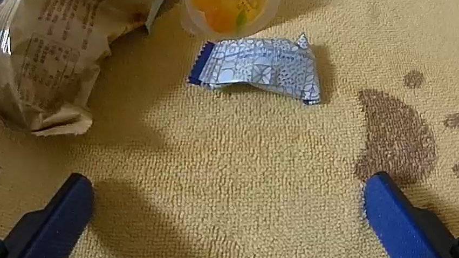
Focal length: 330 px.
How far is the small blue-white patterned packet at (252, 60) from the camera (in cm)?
13.8
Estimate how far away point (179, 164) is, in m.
0.12
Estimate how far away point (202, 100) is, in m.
0.13
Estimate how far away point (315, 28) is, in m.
0.16
